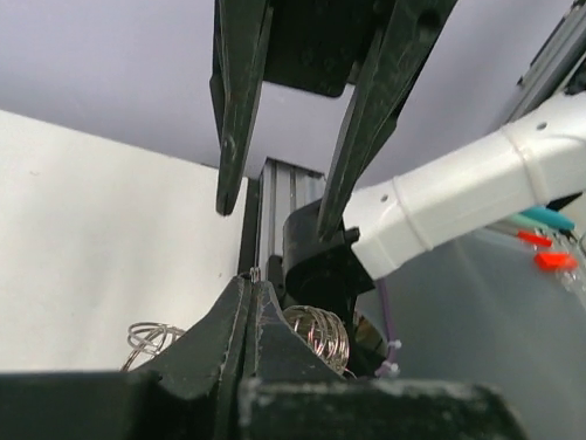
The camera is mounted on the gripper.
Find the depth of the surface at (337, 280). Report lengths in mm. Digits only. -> 370
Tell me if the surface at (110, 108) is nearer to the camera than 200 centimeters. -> Yes
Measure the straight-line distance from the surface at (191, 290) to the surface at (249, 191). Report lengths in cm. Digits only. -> 20.5
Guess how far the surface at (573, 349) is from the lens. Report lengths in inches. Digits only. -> 24.4
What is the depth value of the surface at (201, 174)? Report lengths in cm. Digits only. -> 61.9
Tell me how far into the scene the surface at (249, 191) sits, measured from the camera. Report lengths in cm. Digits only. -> 63.2
